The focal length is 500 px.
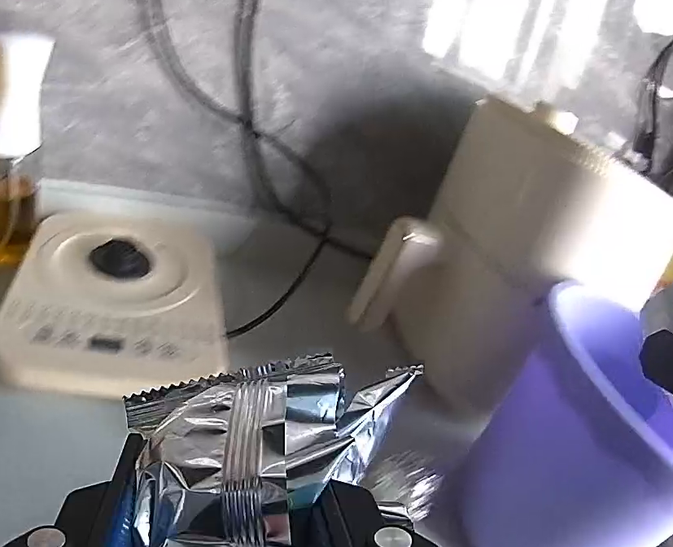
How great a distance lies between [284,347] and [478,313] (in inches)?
6.56

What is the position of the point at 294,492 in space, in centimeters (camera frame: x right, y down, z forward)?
(-0.7, 4.2, 9.0)

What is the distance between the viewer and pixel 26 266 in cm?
35.0

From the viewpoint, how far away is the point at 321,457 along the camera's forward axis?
9.9 centimetres

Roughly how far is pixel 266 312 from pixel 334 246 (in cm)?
14.6

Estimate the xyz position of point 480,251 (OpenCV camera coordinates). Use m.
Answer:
(0.119, -0.020, 0.398)

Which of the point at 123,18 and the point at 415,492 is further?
the point at 123,18

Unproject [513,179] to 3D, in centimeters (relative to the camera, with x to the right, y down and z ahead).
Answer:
(14.1, -7.4, 37.2)

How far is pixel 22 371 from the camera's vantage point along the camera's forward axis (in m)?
0.270

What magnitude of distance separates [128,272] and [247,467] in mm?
338

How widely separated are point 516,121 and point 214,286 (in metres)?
0.288

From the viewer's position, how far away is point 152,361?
318 millimetres

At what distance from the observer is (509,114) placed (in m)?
0.383

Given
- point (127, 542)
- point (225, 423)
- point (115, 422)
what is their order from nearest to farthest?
point (127, 542) → point (225, 423) → point (115, 422)

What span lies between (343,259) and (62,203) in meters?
0.306

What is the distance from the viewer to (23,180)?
366 millimetres

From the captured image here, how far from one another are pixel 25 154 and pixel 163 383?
0.235 metres

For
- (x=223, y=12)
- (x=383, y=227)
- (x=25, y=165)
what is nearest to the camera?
(x=25, y=165)

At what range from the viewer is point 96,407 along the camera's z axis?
0.298 m

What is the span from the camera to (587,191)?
13.02 inches

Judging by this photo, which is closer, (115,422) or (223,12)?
(115,422)

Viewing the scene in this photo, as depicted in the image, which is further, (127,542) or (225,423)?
(225,423)

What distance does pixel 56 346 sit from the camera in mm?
295
